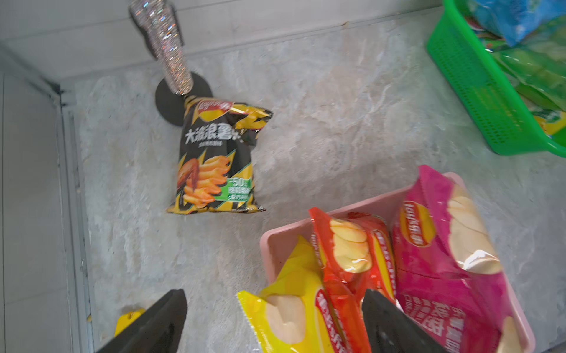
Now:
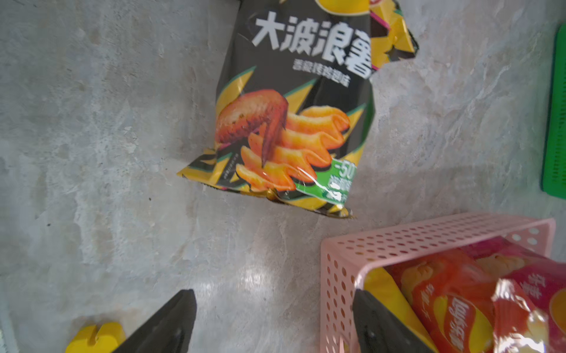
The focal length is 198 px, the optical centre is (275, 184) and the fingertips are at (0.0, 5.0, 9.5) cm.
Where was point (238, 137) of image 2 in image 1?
[182, 183]
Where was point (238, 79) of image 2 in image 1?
[181, 159]
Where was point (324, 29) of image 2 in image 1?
[206, 128]
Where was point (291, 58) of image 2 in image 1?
[198, 143]
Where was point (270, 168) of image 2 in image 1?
[197, 191]
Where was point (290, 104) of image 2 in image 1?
[199, 161]
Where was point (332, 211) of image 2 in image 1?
[240, 207]
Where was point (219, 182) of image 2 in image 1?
[180, 208]
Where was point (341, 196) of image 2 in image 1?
[239, 196]
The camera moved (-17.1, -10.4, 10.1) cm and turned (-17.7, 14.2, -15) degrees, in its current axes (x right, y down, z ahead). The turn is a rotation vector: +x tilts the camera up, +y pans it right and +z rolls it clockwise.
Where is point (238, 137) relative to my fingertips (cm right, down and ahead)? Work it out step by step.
Match in image 1: (182, 183)
Lens distortion: small
Corrected for the turn = (182, 183) rotated by (17.7, -14.2, 15) degrees = (115, 75)
Disparity in x = 115 - 238 = -123 px
Pixels from centre = 115 - 275 = -160 px
Depth = (focal length * move right - pixels from centre * move ahead) / disparity = (198 * (-17.1) - (-160) * 10.1) / (-123) = (-3385.8 - (-1616)) / (-123) = -1769.8 / (-123) = 14.4 cm
Right of the camera: about -2.7 cm
Down from the camera: about -3.2 cm
From the fingertips = (right, down, depth) - fingertips = (-2.7, -3.2, 14.4) - (0.0, 5.0, 9.5) = (-2.7, -8.2, 4.9) cm
Between the fingers? no
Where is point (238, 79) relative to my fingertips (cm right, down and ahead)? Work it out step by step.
Match in image 1: (181, 159)
Lens distortion: small
Corrected for the turn = (181, 159) rotated by (17.7, -14.2, 15) degrees = (116, 41)
Disparity in x = 116 - 238 = -122 px
Pixels from centre = 116 - 275 = -159 px
Depth = (focal length * move right - pixels from centre * move ahead) / disparity = (198 * (-17.1) - (-159) * 10.1) / (-122) = (-3385.8 - (-1605.9)) / (-122) = -1779.9 / (-122) = 14.6 cm
Right of the camera: about -2.7 cm
Down from the camera: about -7.3 cm
From the fingertips = (right, down, depth) - fingertips = (-2.7, -7.3, 14.6) - (0.0, 5.0, 9.5) = (-2.7, -12.3, 5.1) cm
Between the fingers? no
